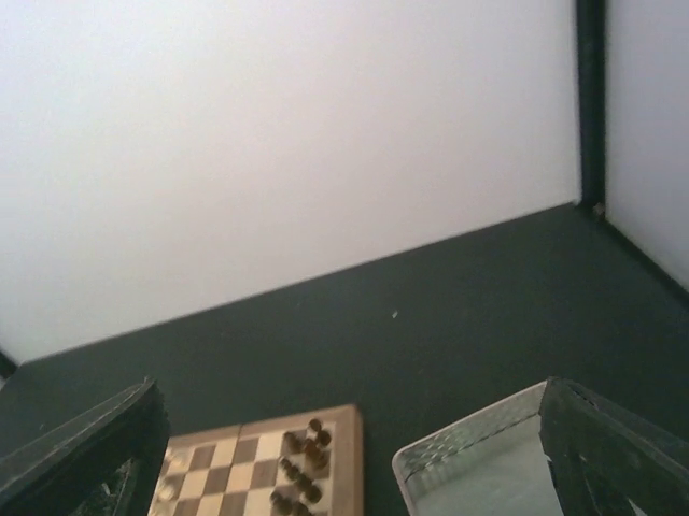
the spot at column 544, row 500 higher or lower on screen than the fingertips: lower
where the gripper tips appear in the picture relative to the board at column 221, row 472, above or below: above
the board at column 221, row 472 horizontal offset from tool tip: left 5 inches
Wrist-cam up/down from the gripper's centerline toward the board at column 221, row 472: down
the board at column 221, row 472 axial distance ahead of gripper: 9 inches
